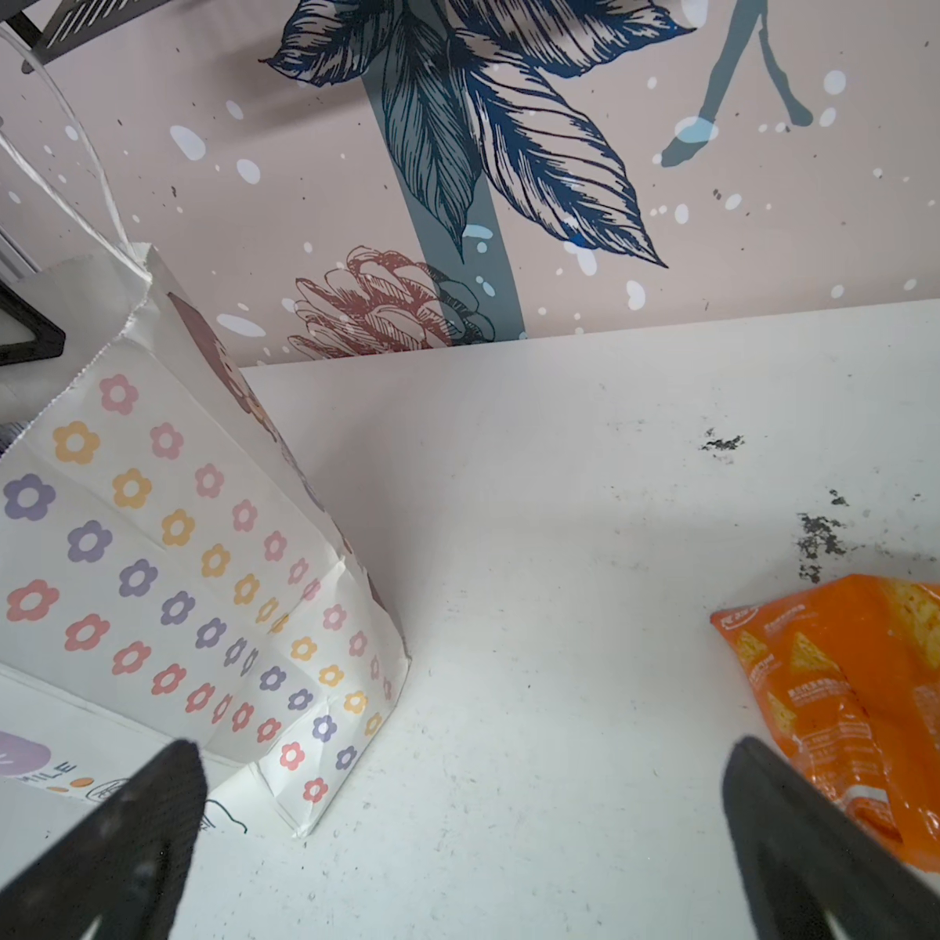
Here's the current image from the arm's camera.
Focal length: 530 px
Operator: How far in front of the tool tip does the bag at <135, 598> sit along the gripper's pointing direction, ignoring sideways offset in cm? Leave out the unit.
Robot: 9.5
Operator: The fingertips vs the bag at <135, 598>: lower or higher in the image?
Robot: lower
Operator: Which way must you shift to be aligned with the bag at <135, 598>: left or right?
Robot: left
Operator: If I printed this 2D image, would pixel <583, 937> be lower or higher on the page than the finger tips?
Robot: lower
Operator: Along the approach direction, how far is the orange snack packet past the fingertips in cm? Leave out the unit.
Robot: 8.6
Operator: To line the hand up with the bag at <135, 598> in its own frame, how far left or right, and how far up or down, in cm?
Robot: left by 12.2 and down by 4.5
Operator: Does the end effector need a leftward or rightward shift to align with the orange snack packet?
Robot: right
